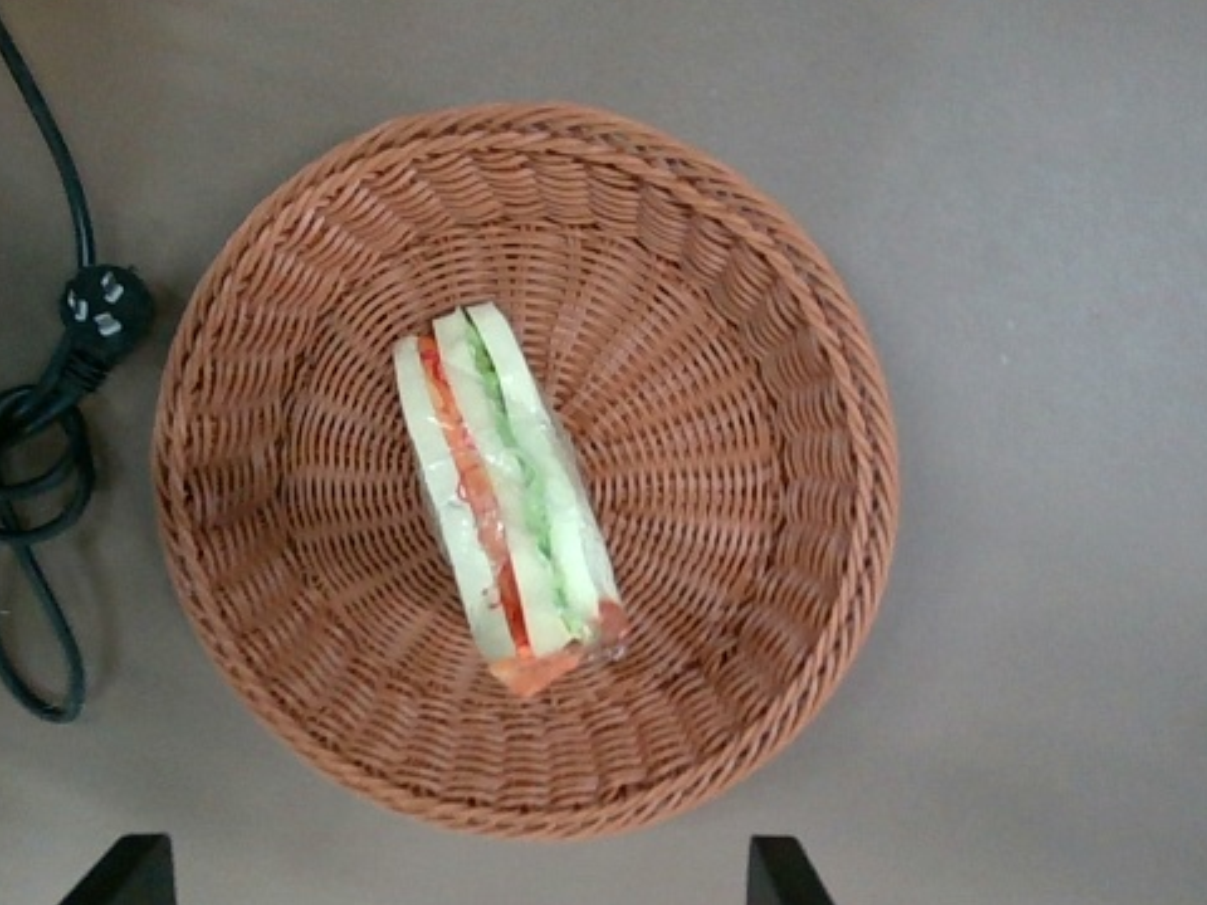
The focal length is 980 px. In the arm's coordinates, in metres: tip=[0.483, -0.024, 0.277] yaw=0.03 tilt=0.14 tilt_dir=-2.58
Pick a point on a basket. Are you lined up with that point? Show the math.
Basket: at (705, 368)
Going straight down, the gripper lands at: (561, 582)
Error right in the picture ≈ 0.050 m
Error up in the picture ≈ 0.063 m
Picture right, in the arm's axes = (cos(yaw), sin(yaw)) = (cos(0.03), sin(0.03)) = (1.000, 0.030)
Picture up, in the arm's axes = (-sin(yaw), cos(yaw)) = (-0.030, 1.000)
Move = error right * picture right + error up * picture up = 0.050 * (1.000, 0.030) + 0.063 * (-0.030, 1.000) = (0.048, 0.065) m
Target = tip + move = (0.483, -0.024) + (0.048, 0.065) = (0.531, 0.041) m
Length of the move = sqrt(0.048^2 + 0.065^2) = 0.081 m
Lined up (within 0.02 m)? 0.081 >= 0.02, so no
